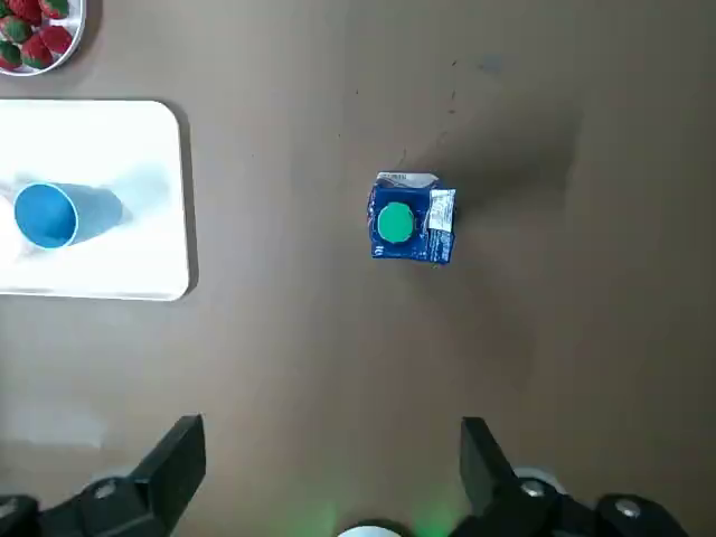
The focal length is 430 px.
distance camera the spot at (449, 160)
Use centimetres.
54.9
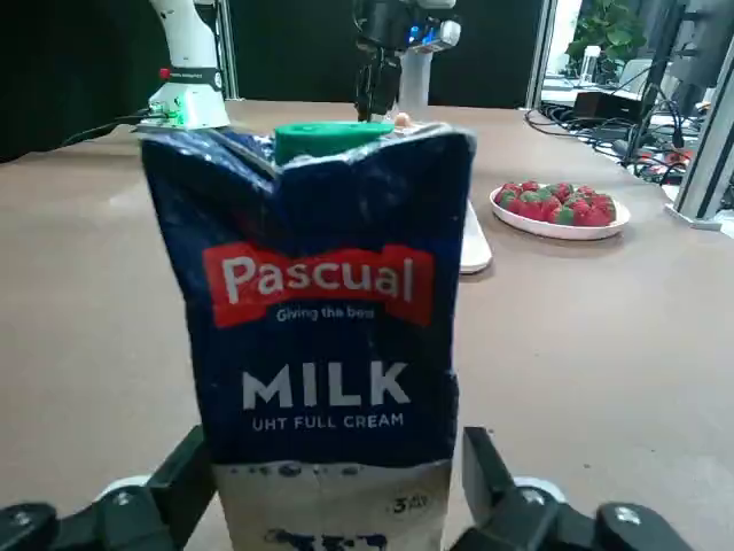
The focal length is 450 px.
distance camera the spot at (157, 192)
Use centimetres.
9.0
